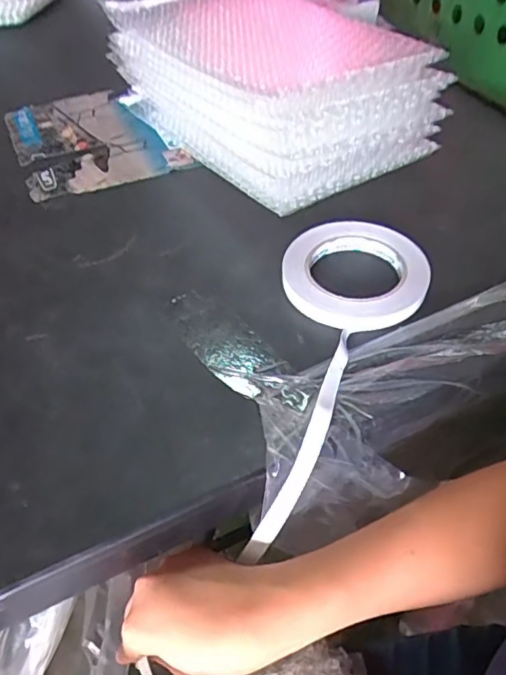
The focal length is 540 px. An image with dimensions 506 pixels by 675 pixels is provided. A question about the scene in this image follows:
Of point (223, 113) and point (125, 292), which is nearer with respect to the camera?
point (125, 292)

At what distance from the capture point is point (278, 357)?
393 millimetres

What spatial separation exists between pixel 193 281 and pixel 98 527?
218mm

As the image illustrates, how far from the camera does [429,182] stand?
0.567 meters

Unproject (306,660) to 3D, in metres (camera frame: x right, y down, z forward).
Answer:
(0.033, 0.201, 0.315)

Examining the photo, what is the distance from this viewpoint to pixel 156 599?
29.9 cm

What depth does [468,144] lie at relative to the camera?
1.918ft

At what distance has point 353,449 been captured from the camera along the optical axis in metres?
0.345

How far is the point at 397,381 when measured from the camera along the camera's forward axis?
372mm

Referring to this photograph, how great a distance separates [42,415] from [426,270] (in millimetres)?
304

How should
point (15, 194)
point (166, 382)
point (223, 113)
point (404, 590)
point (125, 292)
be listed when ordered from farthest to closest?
point (15, 194) → point (223, 113) → point (125, 292) → point (166, 382) → point (404, 590)

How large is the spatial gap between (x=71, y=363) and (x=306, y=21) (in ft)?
1.408

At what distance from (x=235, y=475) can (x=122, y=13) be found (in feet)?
1.665

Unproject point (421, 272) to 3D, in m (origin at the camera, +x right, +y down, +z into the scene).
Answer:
(0.133, -0.049, 0.430)

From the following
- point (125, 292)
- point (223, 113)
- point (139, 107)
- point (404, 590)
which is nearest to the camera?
point (404, 590)

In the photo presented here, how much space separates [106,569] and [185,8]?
22.11 inches

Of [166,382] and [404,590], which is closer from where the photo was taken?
[404,590]

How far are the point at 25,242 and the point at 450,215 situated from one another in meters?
0.390

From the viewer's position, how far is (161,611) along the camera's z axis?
295mm

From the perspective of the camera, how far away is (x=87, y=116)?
26.14 inches

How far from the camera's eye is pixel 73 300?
43.9cm

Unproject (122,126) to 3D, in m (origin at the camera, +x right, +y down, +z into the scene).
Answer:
(-0.146, -0.233, 0.644)

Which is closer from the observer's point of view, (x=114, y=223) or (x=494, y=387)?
(x=494, y=387)
